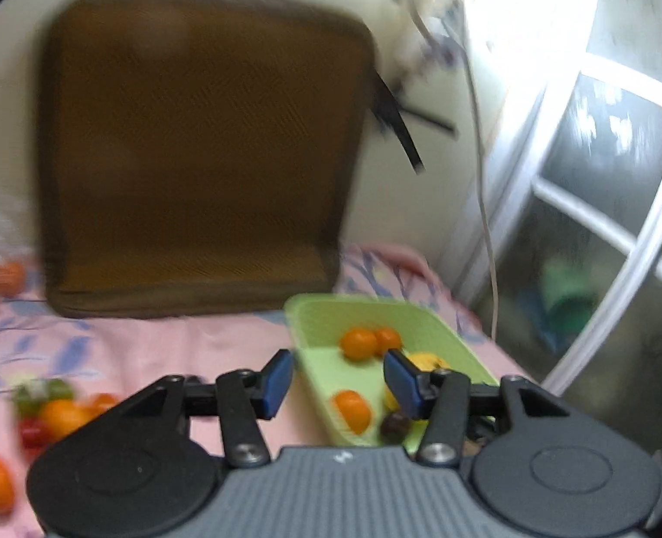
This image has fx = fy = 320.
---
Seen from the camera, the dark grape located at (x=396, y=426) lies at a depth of 22 cm.
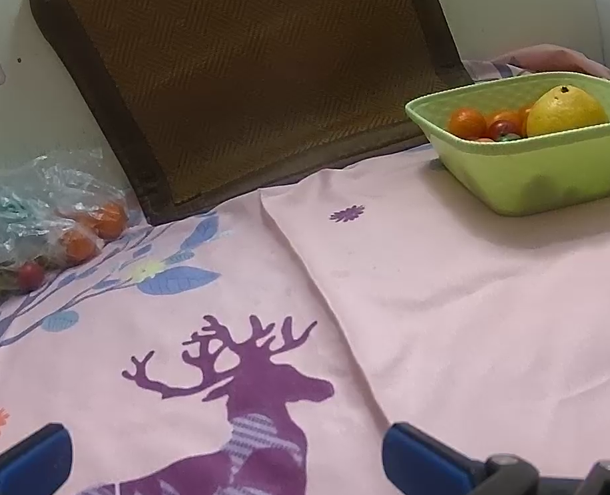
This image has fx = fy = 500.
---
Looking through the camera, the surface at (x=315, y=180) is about 42 cm away.
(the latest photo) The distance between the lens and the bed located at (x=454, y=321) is 22 cm.
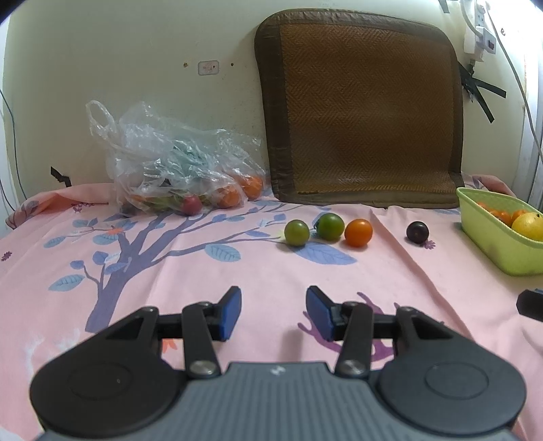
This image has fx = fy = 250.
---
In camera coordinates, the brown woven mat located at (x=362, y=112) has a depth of 36 cm.
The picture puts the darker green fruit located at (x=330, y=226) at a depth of 26 cm.
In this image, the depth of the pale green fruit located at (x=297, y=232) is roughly 25 cm.
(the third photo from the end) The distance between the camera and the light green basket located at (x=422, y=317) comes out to 34 cm.
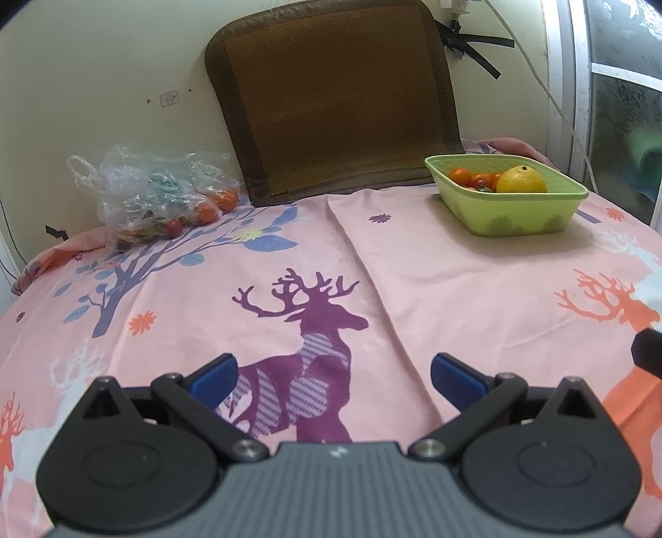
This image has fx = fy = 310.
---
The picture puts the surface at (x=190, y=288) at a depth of 28 cm.
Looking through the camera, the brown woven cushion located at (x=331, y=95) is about 42 cm away.
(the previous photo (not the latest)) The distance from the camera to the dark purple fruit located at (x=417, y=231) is 25 cm.
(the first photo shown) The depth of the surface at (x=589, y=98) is 36 cm.
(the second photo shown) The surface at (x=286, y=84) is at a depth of 49 cm.
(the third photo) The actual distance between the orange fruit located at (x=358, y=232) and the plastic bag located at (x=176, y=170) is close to 23 cm.
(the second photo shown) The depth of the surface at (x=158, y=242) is 42 cm.
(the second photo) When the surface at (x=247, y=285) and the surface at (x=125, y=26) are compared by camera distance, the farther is the surface at (x=125, y=26).
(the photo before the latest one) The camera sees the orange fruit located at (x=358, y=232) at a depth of 25 cm.
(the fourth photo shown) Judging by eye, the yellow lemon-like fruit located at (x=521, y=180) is 28 cm from the camera.
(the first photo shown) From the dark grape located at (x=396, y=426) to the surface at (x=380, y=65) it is 38 cm.
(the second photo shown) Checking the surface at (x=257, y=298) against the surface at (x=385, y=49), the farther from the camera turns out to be the surface at (x=385, y=49).
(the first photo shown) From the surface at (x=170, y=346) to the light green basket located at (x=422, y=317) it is 26 cm.
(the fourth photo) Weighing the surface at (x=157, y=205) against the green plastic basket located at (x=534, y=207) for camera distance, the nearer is the green plastic basket located at (x=534, y=207).
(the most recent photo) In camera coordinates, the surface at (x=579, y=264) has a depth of 23 cm.
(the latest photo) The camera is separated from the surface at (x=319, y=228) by 35 cm.
